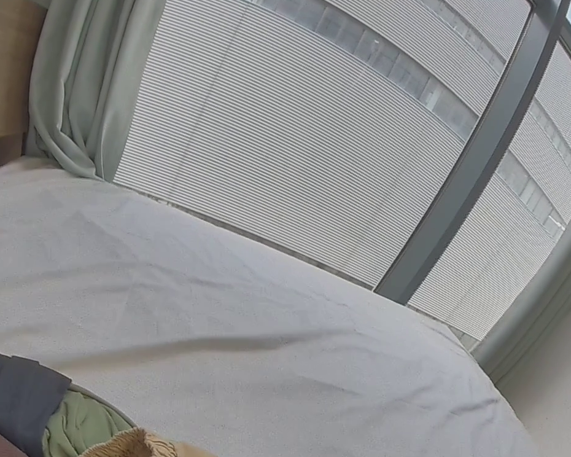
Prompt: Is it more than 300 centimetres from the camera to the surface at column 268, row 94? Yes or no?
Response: no

